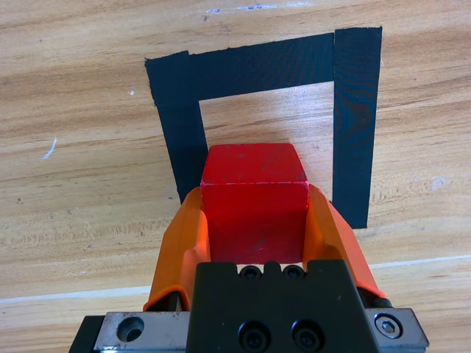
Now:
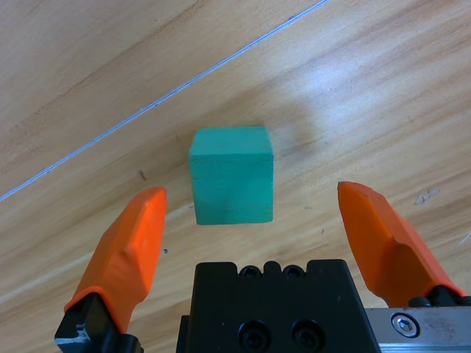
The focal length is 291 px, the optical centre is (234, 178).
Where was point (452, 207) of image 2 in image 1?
[14, 86]
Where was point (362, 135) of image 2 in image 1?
out of view
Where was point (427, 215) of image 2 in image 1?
out of view
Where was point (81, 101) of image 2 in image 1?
out of view
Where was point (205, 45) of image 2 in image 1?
out of view
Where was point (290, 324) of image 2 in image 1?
on the gripper
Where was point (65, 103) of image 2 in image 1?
out of view
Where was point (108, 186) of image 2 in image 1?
out of view
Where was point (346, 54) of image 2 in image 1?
out of view
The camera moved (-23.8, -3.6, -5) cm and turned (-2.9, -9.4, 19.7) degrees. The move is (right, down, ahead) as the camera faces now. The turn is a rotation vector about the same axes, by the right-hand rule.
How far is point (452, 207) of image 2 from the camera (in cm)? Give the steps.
In image 1: (14, 86)
Lens distortion: small
With the camera's turn undone = (14, 86) rotated by (2.9, 9.4, -19.7) degrees = (61, 145)
Parallax in x = 61 - 452 = -391 px
Pixels from centre = 61 - 234 = -173 px
Depth = (focal length · move right - pixels from centre · move ahead) / parallax = (291 · (-23.8) - (-173) · (-5)) / (-391) = (-6925.8 - 865) / (-391) = -7790.8 / (-391) = 19.9 cm
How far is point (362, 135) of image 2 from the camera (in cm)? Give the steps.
In image 1: out of view, so can't triangulate
Depth by eye ≈ 17.2 cm
